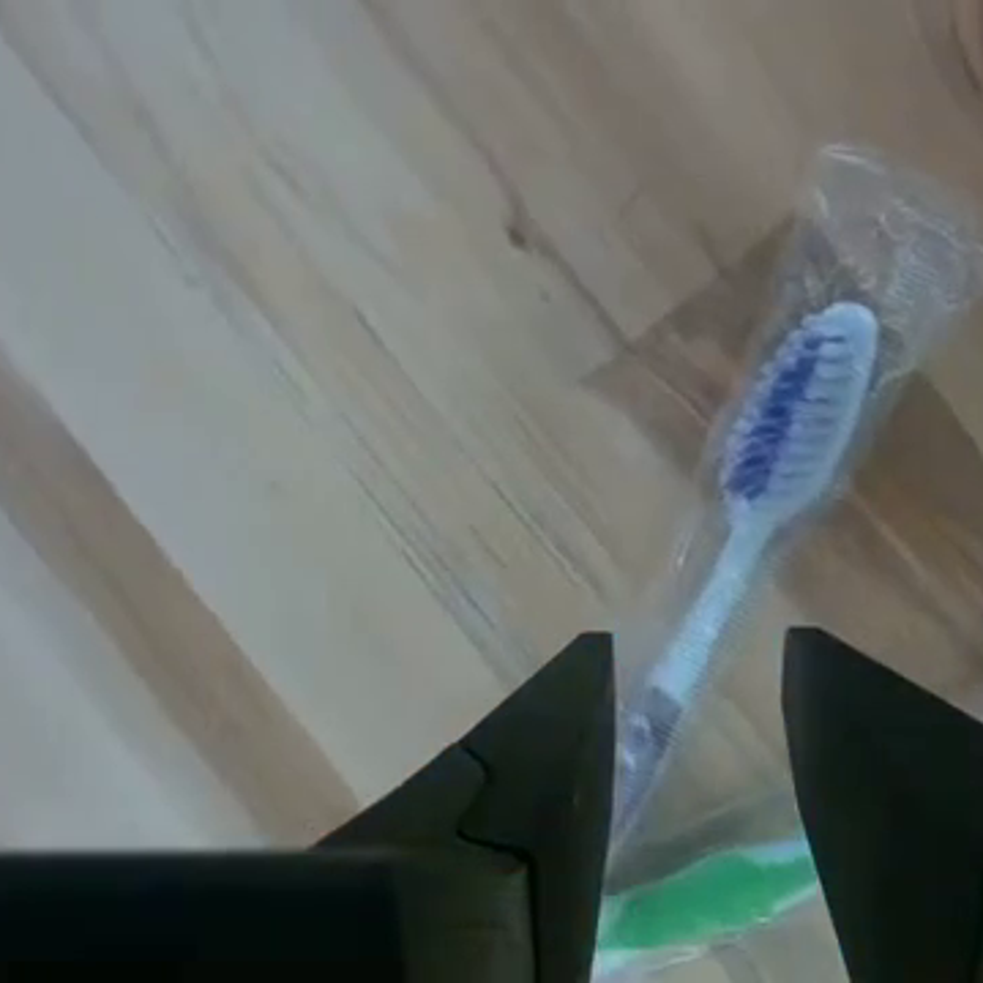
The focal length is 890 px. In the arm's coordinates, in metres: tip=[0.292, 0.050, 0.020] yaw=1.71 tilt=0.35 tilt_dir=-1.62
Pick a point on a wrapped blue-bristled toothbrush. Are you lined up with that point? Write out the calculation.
Wrapped blue-bristled toothbrush: pixel (744, 520)
Where the gripper would land: (758, 570)
Error right in the image: about -0.002 m
Error up in the image: about 0.009 m
Image right, in the arm's axes = (cos(yaw), sin(yaw)) = (cos(1.71), sin(1.71)) = (-0.139, 0.990)
Image up, in the arm's axes = (-sin(yaw), cos(yaw)) = (-0.990, -0.139)
Move = error right * image right + error up * image up = -0.002 * (-0.139, 0.990) + 0.009 * (-0.990, -0.139) = (-0.009, -0.003) m
New position = tip + move = (0.292, 0.050) + (-0.009, -0.003) = (0.283, 0.047) m
Length of the move = sqrt((-0.009)^2 + (-0.003)^2) = 0.009 m
Lined up (within 0.02 m)? 0.009 < 0.02, so yes
